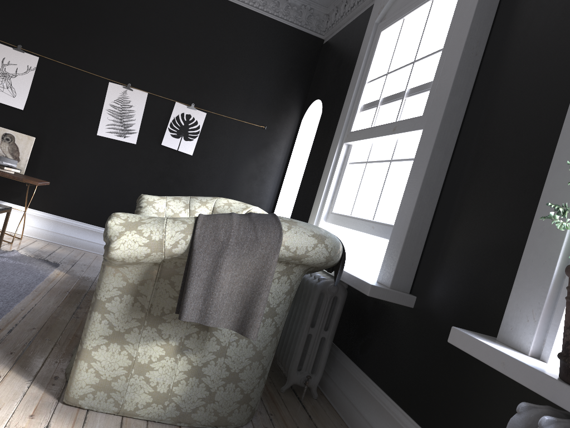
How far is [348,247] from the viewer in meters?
4.63

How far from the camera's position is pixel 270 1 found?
6.31 meters

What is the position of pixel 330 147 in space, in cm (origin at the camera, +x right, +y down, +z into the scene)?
(47, -78, 507)

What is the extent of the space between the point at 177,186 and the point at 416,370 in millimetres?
4402

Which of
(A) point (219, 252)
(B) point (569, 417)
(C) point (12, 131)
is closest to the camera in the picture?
(B) point (569, 417)

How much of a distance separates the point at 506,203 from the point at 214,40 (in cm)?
490

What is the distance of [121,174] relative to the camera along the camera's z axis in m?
6.12

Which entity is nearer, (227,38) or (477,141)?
(477,141)

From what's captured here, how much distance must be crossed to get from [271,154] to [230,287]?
4534 millimetres

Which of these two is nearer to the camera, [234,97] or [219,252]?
[219,252]

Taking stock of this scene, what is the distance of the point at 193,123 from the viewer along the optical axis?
247 inches

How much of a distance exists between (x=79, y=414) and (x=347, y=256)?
9.47 feet

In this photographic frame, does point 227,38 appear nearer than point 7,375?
No

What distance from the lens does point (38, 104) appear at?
229 inches

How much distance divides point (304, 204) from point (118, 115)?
2.60 meters

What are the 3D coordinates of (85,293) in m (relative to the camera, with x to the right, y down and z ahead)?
(-1.71, 0.60, 4.23)

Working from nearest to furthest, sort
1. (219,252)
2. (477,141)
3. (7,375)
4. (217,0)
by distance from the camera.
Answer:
(219,252)
(7,375)
(477,141)
(217,0)

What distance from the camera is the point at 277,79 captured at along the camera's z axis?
255 inches

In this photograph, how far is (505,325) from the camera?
1.93m

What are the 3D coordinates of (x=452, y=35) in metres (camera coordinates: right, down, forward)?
(1.02, -1.14, 2.99)

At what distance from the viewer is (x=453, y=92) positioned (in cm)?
284

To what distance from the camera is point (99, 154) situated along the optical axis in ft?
19.8

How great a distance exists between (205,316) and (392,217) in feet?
5.39
